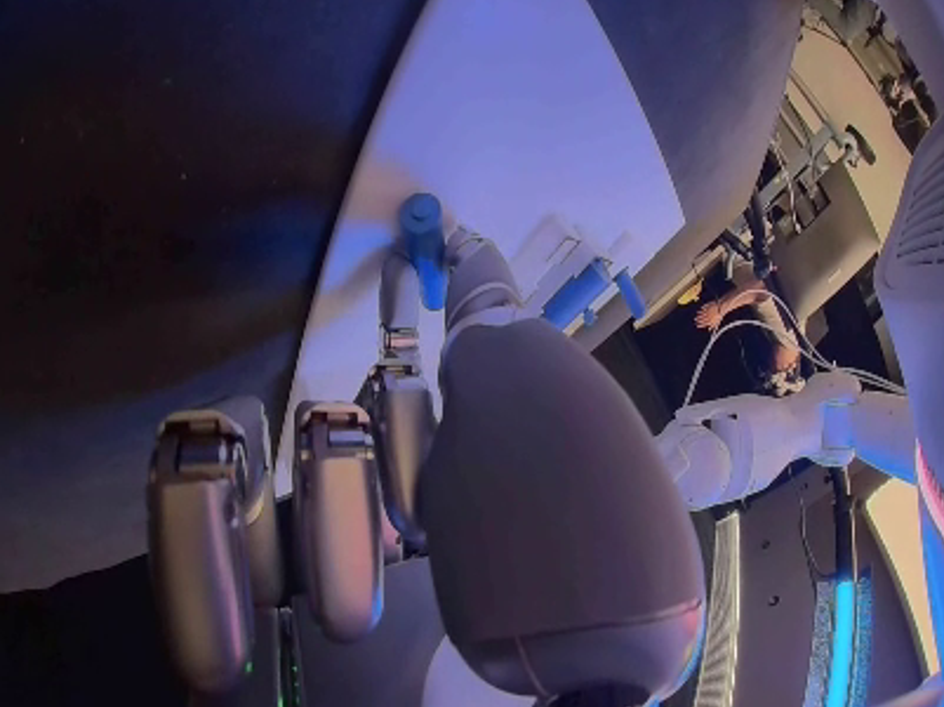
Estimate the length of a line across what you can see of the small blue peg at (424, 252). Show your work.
True span ≈ 1.7 cm
Edge pixels: (401, 252), (446, 252)
Span in pixels = 446 − 401 = 45 px
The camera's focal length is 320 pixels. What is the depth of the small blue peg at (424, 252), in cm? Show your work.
Distance from the camera = focal length × true span ÷ span in pixels = 320 × 1.7 ÷ 45 = 12.1 cm
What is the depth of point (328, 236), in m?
0.101
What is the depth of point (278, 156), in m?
0.070
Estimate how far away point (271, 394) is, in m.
0.151
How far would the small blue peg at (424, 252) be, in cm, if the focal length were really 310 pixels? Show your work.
Distance from the camera = focal length × true span ÷ span in pixels = 310 × 1.7 ÷ 45 = 11.7 cm
